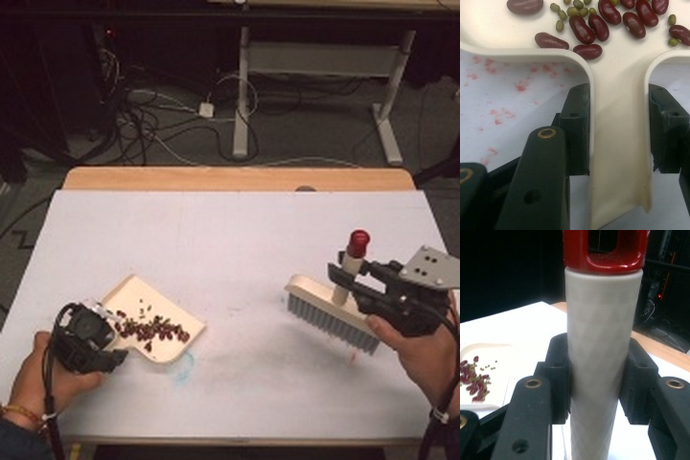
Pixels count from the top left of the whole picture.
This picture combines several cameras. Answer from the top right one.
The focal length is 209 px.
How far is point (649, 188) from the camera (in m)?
0.089
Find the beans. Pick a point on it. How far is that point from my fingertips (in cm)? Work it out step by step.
Where the fingertips would meet: at (614, 106), depth ≈ 10.8 cm
Beans: at (604, 22), depth ≈ 9.8 cm
Ahead = object depth − fingertip depth = 9.8 − 10.8 = -1.0 cm
Right of the fingertips ≈ -0.5 cm
Down from the fingertips ≈ -3.9 cm
Straight-line distance = √(ahead² + right² + down²) = √((-1.0)² + (-0.5)² + (-3.9)²) = 4.1 cm
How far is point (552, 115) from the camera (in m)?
0.109
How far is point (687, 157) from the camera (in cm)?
6.4
